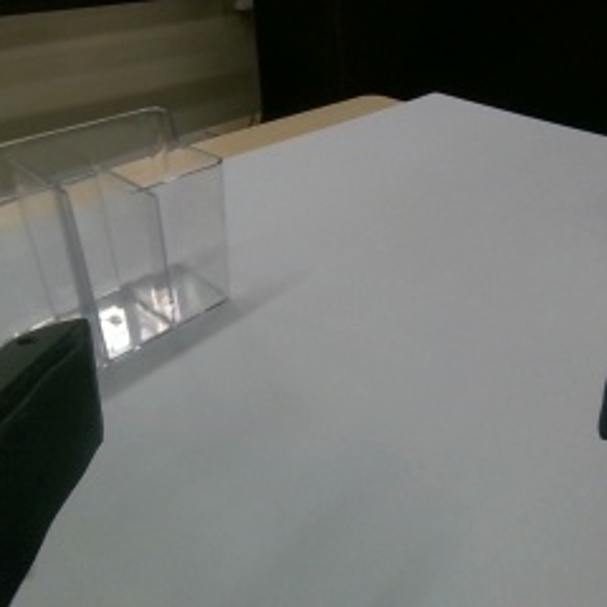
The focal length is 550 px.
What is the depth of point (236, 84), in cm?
186.3
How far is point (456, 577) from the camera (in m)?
0.191
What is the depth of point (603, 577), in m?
0.192
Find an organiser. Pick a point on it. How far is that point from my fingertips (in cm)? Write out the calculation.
Where the fingertips would meet: at (346, 335), depth ≈ 11.2 cm
Organiser: at (82, 208), depth ≈ 22.8 cm
Forward = object depth − fingertip depth = 22.8 − 11.2 = 11.6 cm
Right of the fingertips ≈ -9.9 cm
Down from the fingertips ≈ -4.6 cm
Total distance = √(forward² + right² + down²) = √(11.6² + (-9.9)² + (-4.6)²) = 15.9 cm
